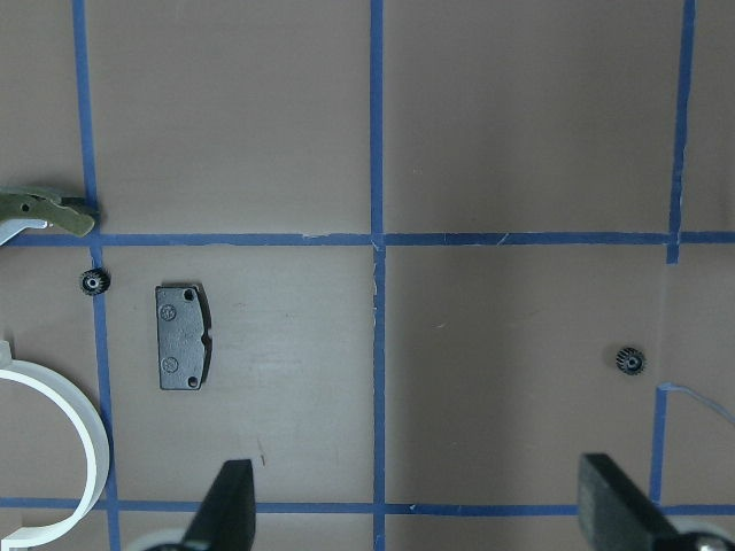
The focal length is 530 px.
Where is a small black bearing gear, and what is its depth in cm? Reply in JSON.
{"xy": [95, 280], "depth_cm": 44.2}
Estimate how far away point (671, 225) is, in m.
0.434
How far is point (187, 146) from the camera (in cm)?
43.7
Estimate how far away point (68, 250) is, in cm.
45.0
